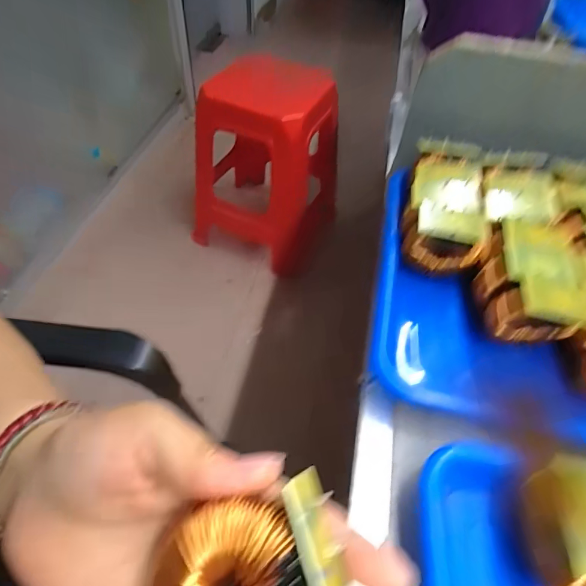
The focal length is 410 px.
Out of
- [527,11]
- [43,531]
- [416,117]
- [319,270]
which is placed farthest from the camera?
[319,270]

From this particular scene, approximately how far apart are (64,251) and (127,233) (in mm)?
231

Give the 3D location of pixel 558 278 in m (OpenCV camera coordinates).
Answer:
(0.178, -0.009, 0.276)

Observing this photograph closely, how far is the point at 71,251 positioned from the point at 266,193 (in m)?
0.714

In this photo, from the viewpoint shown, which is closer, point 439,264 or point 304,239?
point 439,264

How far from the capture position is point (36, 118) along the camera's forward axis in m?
1.196

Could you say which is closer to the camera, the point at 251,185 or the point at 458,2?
the point at 458,2

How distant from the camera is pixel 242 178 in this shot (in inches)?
57.49

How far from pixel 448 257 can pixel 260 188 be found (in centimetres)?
128.3

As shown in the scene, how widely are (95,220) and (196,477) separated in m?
1.435

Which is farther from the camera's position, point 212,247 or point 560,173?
point 212,247

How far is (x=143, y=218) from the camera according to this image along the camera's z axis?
1.371 m

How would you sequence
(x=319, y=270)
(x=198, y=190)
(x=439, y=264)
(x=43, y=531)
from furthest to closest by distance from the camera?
(x=319, y=270)
(x=198, y=190)
(x=439, y=264)
(x=43, y=531)

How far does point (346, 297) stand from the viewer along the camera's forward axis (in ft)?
4.579

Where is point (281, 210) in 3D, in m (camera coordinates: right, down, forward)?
(-0.034, -0.241, 1.200)

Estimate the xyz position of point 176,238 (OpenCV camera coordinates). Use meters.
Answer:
(-0.380, -0.179, 1.338)

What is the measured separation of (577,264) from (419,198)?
11.9 centimetres

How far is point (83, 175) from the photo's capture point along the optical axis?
132.6cm

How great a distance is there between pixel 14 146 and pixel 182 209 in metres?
0.524

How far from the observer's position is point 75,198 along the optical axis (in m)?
1.362

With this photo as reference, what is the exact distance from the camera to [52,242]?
4.600 feet

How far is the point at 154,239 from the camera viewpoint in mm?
1379

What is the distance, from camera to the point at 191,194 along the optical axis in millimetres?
1279
